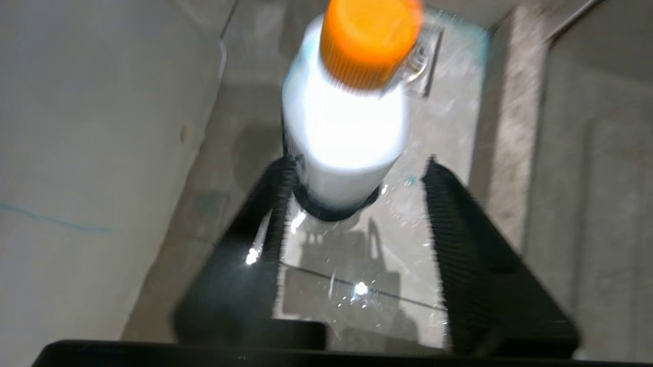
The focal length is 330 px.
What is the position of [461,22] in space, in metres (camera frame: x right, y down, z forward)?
(0.176, -0.211, 0.426)

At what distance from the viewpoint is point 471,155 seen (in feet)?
1.276

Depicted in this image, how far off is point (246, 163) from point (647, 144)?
482 millimetres

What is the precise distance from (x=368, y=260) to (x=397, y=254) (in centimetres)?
3.4

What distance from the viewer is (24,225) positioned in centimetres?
18.3

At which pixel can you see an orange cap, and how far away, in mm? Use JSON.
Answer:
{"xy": [371, 40], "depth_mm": 99}

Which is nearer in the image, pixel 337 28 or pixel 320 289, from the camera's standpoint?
pixel 337 28

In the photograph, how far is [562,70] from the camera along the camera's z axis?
1.236ft

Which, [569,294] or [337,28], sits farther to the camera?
[569,294]

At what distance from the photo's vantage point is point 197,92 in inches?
13.05

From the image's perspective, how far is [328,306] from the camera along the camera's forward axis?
0.336 metres

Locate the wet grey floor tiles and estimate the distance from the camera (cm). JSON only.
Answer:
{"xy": [357, 265], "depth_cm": 34.9}

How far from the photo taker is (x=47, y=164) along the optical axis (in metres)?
0.187

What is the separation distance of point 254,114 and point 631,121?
455mm

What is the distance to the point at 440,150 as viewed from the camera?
0.386m

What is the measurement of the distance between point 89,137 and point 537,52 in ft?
1.445

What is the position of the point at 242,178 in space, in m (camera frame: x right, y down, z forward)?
(-0.091, -0.005, 0.356)

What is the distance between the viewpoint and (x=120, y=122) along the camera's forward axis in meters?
0.235
